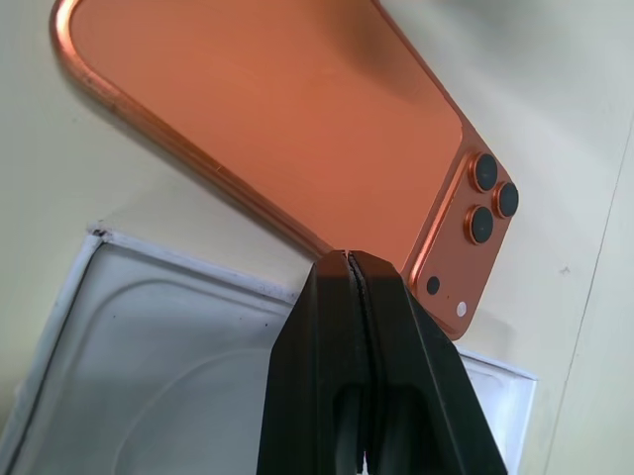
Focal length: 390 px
What is the distance between the spot at <148, 446> and the spot at <176, 203>, measured point to point? Measure in cm. No need to be exact.
6
The spot at <255, 240>: how much farther than the spot at <68, 384>? Measure in cm. No need to be exact.
3
Please tell me the depth of the spot at <417, 28> as seen from the camera. Measure in cm. No need to be exact.
15
